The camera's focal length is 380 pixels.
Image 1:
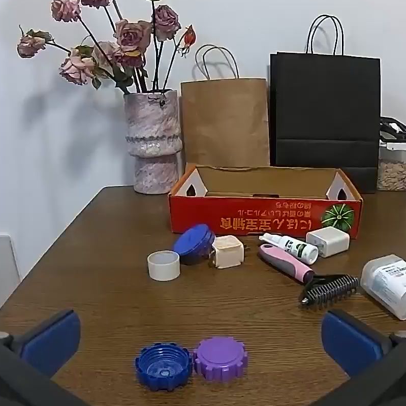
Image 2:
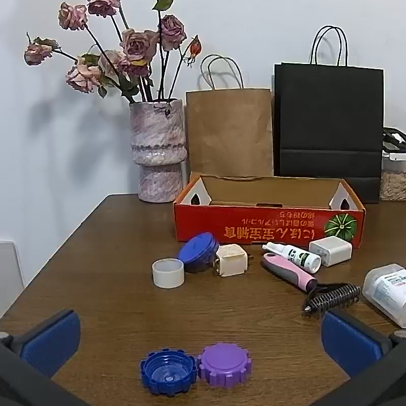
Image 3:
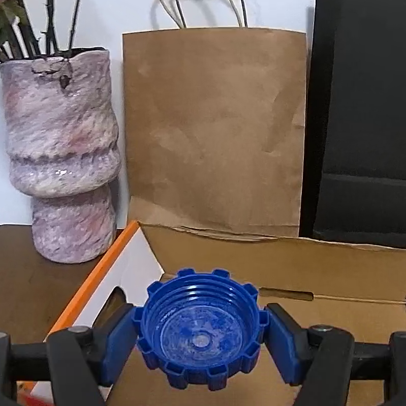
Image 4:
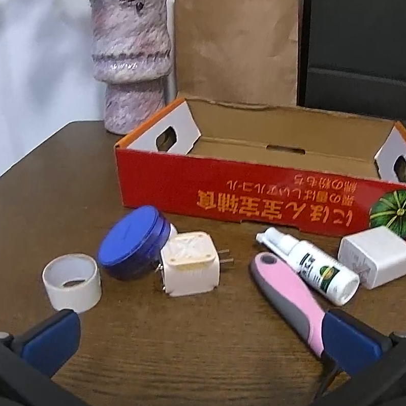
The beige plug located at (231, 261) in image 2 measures 5.0 centimetres across.
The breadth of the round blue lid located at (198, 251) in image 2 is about 5.9 centimetres.
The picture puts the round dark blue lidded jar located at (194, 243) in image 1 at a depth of 53.1 centimetres.
